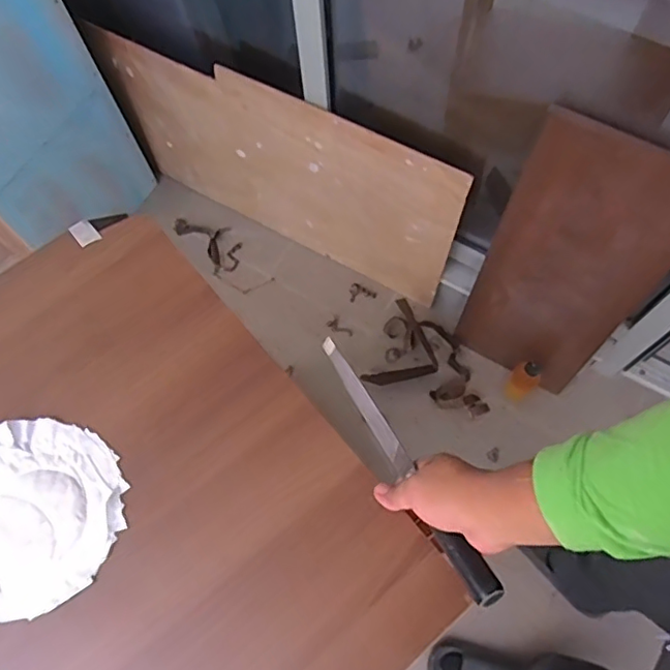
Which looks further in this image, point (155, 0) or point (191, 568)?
point (155, 0)

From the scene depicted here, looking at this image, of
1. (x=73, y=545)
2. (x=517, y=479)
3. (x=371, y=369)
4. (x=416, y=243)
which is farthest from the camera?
(x=371, y=369)

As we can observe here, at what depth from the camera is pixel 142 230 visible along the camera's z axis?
69.0cm

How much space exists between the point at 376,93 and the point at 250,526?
0.781 metres

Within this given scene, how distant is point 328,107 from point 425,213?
262 mm

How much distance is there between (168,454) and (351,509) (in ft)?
0.627

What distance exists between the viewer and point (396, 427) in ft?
4.074

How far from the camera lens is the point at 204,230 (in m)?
1.462

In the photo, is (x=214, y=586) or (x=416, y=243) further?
(x=416, y=243)

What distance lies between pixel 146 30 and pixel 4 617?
1203mm

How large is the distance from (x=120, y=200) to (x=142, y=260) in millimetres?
827

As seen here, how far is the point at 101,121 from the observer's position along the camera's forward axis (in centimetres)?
124.7

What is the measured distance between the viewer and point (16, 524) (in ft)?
1.824

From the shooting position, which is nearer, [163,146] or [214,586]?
[214,586]

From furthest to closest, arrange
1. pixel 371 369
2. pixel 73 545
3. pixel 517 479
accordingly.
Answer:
pixel 371 369
pixel 73 545
pixel 517 479

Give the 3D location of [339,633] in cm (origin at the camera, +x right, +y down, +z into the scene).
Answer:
(0.4, 27.7, 54.6)

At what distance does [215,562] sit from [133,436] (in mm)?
149

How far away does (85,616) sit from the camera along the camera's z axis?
1.742 feet

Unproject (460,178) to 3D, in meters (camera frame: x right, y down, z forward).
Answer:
(0.216, -0.270, 1.013)

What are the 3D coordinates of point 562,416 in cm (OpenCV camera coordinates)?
(47.9, 17.1, 123.6)

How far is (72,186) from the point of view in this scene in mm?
1261

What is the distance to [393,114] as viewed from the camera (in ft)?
3.444

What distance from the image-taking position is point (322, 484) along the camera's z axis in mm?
576
